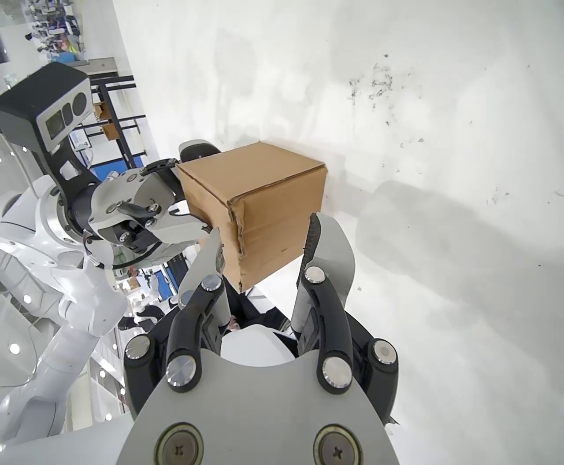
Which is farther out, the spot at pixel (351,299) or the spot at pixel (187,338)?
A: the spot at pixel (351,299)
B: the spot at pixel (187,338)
A
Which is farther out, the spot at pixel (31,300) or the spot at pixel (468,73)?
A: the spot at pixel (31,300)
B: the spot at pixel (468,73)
A
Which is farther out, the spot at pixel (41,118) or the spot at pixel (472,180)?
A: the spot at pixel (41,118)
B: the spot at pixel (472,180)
A
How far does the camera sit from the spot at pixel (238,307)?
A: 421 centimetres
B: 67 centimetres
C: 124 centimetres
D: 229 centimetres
C
